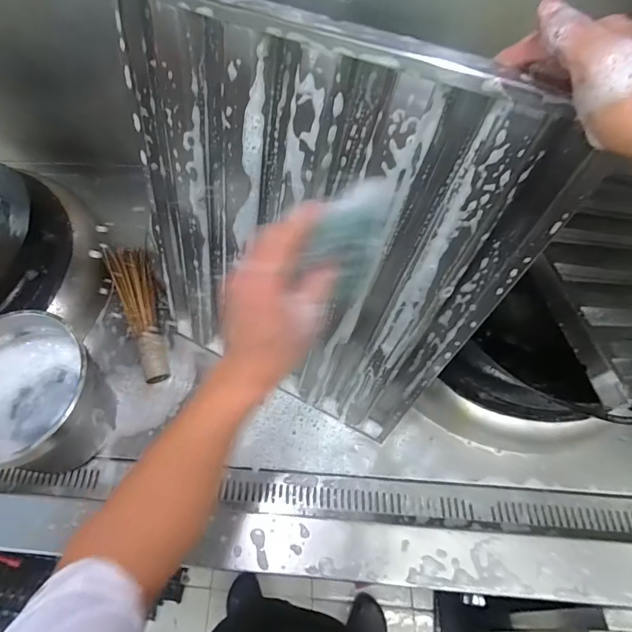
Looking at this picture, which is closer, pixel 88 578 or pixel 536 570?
pixel 88 578

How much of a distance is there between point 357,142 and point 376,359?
30.8 centimetres

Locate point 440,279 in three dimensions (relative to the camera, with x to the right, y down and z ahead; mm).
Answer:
(128, -41, 455)

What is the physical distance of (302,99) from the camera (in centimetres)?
36.2

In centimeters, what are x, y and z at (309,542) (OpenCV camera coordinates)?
(-1.5, 33.3, 63.0)

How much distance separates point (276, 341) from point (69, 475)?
0.582 meters

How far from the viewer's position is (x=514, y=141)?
324mm

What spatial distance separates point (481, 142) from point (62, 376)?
66.7 cm

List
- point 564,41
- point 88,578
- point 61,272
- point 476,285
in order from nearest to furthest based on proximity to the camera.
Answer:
point 564,41, point 88,578, point 476,285, point 61,272

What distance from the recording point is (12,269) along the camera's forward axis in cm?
68.7

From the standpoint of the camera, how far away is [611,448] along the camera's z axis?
0.787m

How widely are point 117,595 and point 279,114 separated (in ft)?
1.452

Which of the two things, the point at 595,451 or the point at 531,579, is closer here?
the point at 531,579

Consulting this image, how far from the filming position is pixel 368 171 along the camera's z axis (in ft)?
1.292

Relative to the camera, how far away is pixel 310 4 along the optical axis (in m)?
0.693

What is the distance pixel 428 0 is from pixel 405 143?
0.552 meters

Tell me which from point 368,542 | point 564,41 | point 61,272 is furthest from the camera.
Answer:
point 61,272

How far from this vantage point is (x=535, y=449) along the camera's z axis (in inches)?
30.35

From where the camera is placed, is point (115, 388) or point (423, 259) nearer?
point (423, 259)

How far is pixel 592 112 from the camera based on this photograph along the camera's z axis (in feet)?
0.828

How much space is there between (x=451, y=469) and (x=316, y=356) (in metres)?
0.321

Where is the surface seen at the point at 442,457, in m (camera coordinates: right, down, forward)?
(0.212, 0.243, 0.764)

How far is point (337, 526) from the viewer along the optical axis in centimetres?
64.5
